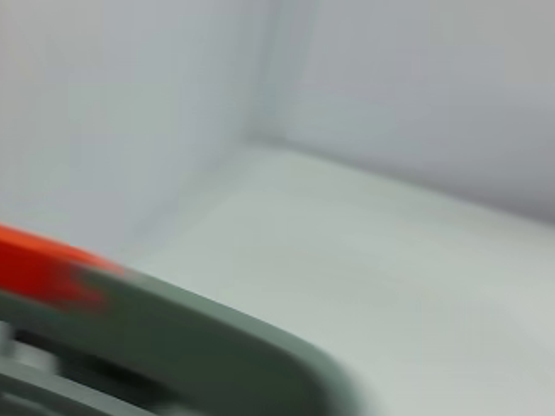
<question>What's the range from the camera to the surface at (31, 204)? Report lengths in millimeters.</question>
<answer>568 millimeters</answer>
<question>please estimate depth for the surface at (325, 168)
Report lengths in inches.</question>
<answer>34.4 inches</answer>
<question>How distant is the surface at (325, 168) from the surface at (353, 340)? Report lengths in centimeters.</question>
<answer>23.1 centimeters</answer>
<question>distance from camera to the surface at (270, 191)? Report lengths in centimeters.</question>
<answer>83.2 centimeters</answer>
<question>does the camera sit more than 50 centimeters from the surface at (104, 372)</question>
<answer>No</answer>
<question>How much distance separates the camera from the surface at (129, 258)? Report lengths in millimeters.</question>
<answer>715 millimeters</answer>
